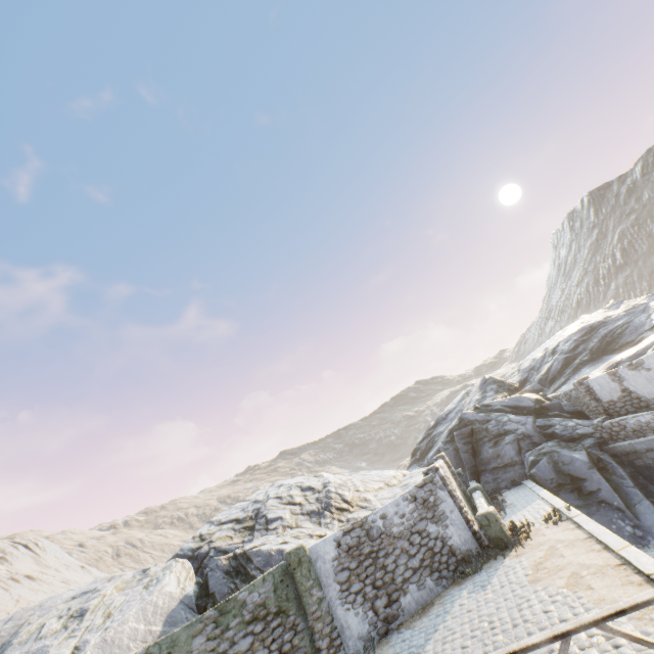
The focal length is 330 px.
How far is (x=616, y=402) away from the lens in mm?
16328

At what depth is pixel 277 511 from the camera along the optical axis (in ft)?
59.9

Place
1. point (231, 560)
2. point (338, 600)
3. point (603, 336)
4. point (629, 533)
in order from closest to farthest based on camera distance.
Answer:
1. point (338, 600)
2. point (231, 560)
3. point (629, 533)
4. point (603, 336)

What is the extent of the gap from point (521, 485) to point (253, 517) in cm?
1509

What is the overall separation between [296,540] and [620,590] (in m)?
10.4

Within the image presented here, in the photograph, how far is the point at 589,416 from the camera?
18766 millimetres

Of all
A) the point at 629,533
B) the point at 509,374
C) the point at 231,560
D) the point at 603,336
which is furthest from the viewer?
the point at 509,374

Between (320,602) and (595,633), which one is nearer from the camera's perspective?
(595,633)

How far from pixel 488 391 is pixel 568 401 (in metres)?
7.49

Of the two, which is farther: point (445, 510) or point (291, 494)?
point (291, 494)

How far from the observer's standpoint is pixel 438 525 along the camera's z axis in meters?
11.6

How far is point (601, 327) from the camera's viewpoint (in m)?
27.0

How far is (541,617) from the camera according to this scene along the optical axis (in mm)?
6984

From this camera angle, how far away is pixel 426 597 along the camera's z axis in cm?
1042

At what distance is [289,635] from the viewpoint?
366 inches

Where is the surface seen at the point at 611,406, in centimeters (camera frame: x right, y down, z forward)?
(1448, 403, 1664)

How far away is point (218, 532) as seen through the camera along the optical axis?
17969mm

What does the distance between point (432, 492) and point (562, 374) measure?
20168 mm

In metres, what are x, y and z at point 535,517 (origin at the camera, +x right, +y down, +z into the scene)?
(7.91, 7.21, 12.38)

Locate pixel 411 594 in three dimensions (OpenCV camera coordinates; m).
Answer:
(2.68, 8.48, 10.38)

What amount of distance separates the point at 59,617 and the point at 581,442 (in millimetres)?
23657

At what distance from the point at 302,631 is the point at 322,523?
748 centimetres

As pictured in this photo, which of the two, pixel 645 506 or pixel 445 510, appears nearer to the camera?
pixel 445 510
